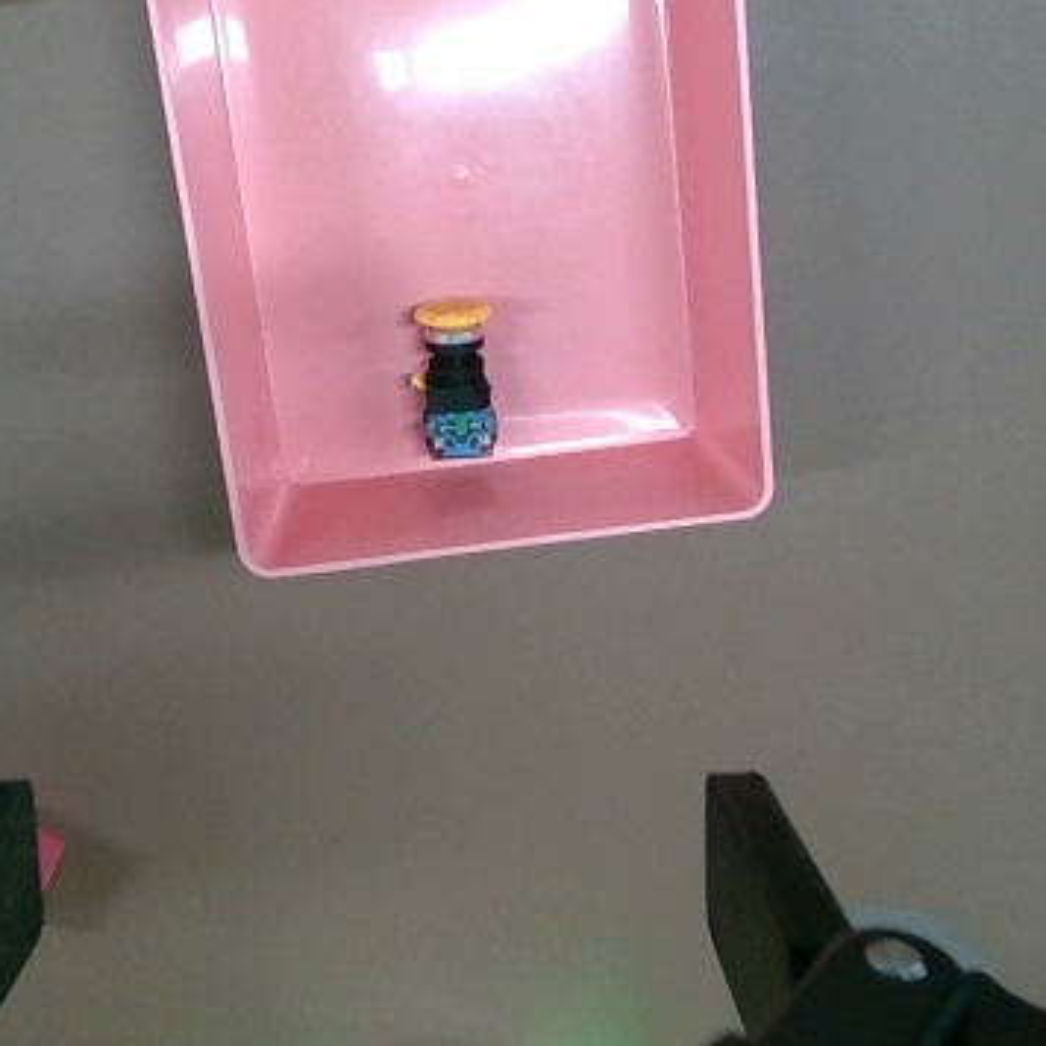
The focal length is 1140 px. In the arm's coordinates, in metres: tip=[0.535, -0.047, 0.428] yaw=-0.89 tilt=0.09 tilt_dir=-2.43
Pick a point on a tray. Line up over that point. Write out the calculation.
Tray: at (736, 110)
Going straight down, the gripper lands at: (414, 326)
Error right in the image ≈ 0.139 m
Error up in the image ≈ 0.102 m
Image right, in the arm's axes = (cos(yaw), sin(yaw)) = (cos(-0.89), sin(-0.89)) = (0.629, -0.777)
Image up, in the arm's axes = (-sin(yaw), cos(yaw)) = (0.777, 0.629)
Move = error right * image right + error up * image up = 0.139 * (0.629, -0.777) + 0.102 * (0.777, 0.629) = (0.167, -0.044) m
Target = tip + move = (0.535, -0.047) + (0.167, -0.044) = (0.702, -0.091) m
Length of the move = sqrt(0.167^2 + (-0.044)^2) = 0.173 m
Lined up already (within 0.02 m)? 0.173 >= 0.02, so no
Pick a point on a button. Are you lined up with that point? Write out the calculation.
Button: at (448, 383)
Going straight down, the gripper lands at: (414, 326)
Error right in the image ≈ 0.016 m
Error up in the image ≈ -0.027 m
Image right, in the arm's axes = (cos(yaw), sin(yaw)) = (cos(-0.89), sin(-0.89)) = (0.629, -0.777)
Image up, in the arm's axes = (-sin(yaw), cos(yaw)) = (0.777, 0.629)
Move = error right * image right + error up * image up = 0.016 * (0.629, -0.777) + (-0.027) * (0.777, 0.629) = (-0.011, -0.029) m
Target = tip + move = (0.535, -0.047) + (-0.011, -0.029) = (0.524, -0.076) m
Length of the move = sqrt((-0.011)^2 + (-0.029)^2) = 0.031 m
Lined up (within 0.02 m)? 0.031 >= 0.02, so no
